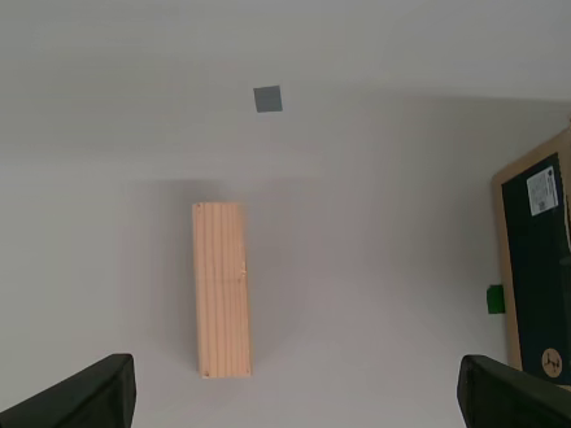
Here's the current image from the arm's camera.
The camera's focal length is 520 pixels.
The longest visible dimension of the block near (225, 343) is 4.8 inches.
The physical width of the block near (225, 343) comes out to 1.4 inches.
The block near (225, 343) appears at a camera distance of 13.9 inches.
